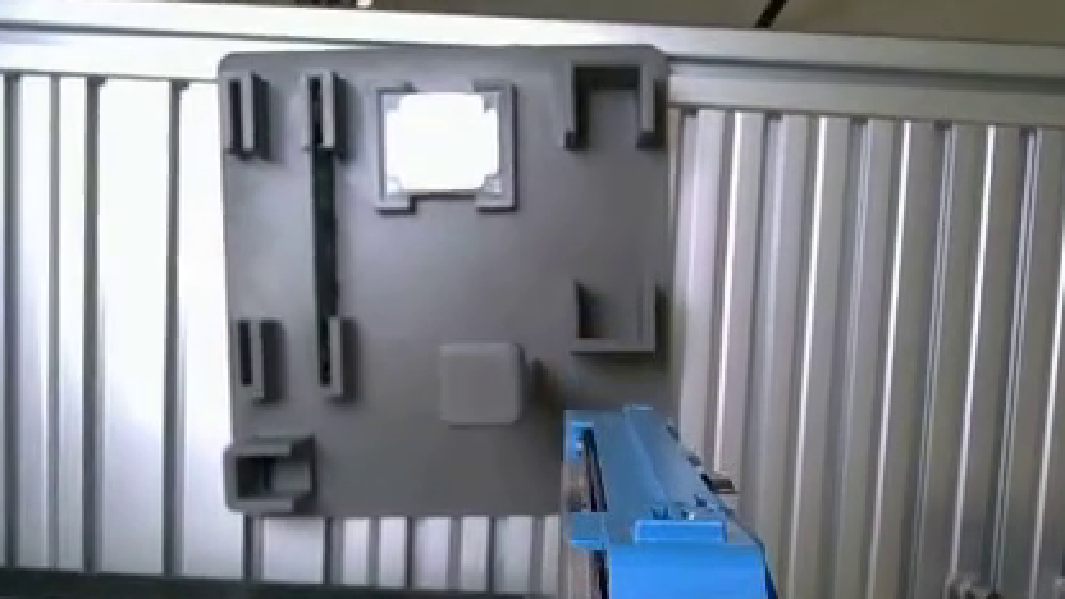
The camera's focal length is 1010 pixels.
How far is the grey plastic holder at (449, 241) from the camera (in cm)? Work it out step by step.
Actual size ~ 21.4 cm
Opposite edges: (443, 48), (450, 512)
Apparent size = sqrt((450 - 443)**2 + (512 - 48)**2) = 464 px
Distance from the camera = focal length * actual size / apparent size = 1010 * 21.4 / 464 = 46.6 cm
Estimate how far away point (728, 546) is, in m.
0.103
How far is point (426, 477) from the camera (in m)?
0.480
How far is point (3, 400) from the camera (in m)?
0.479
